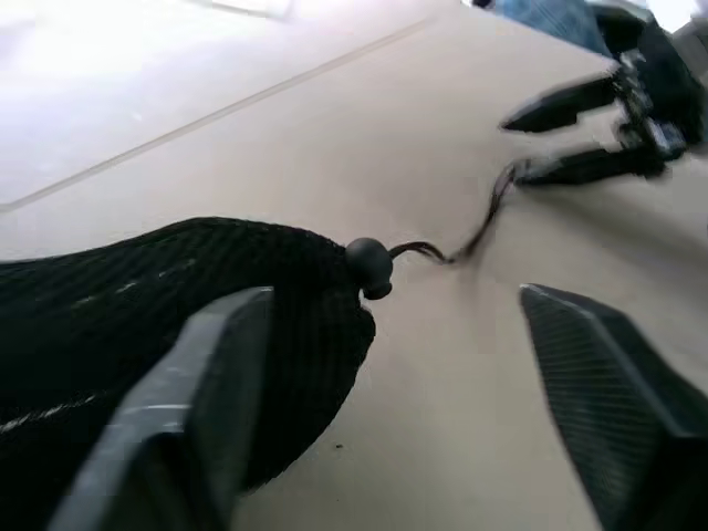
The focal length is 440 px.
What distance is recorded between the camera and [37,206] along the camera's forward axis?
18.5cm

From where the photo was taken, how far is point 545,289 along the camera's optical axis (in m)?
0.10

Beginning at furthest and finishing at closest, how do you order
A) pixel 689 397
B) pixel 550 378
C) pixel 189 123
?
pixel 189 123 > pixel 550 378 > pixel 689 397

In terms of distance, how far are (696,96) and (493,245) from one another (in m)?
0.13

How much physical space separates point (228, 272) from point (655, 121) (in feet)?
0.82

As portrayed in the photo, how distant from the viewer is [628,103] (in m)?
0.25

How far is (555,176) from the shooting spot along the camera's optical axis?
251mm

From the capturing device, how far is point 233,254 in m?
0.10

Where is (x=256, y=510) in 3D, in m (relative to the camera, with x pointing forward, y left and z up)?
(0.114, 0.026, -0.064)

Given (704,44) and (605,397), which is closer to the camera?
(605,397)

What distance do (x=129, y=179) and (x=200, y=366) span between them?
0.17 meters

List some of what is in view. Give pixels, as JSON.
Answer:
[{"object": "small cord bead", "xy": [367, 262]}]

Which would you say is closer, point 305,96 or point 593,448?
point 593,448

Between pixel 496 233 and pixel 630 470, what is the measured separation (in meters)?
0.17

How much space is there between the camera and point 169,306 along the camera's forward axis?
0.09 m

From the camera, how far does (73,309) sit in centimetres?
8.7

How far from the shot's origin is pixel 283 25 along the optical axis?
374 mm

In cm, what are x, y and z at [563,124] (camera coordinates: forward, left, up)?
(27.8, -13.5, 9.2)
